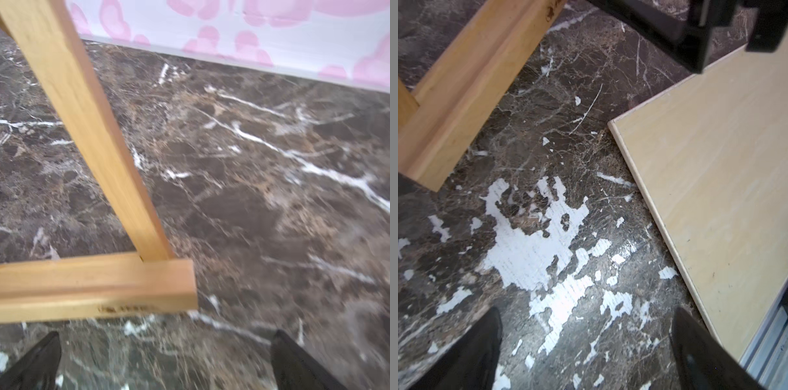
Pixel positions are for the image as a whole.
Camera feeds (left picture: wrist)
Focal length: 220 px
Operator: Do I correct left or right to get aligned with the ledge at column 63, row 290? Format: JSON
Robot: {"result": "left"}
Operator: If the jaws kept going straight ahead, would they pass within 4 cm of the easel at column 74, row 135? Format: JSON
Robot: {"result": false}
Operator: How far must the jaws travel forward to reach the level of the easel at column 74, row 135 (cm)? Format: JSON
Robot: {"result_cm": 3.4}
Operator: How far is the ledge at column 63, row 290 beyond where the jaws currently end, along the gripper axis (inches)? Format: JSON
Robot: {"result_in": 1.5}
